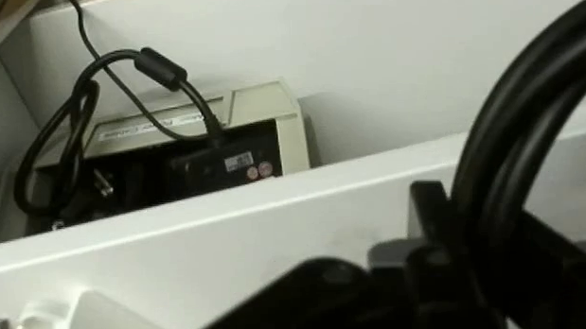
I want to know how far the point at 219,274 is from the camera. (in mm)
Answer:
241
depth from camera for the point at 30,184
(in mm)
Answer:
483
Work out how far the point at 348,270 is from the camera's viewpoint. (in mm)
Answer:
120
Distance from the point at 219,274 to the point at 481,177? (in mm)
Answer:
121
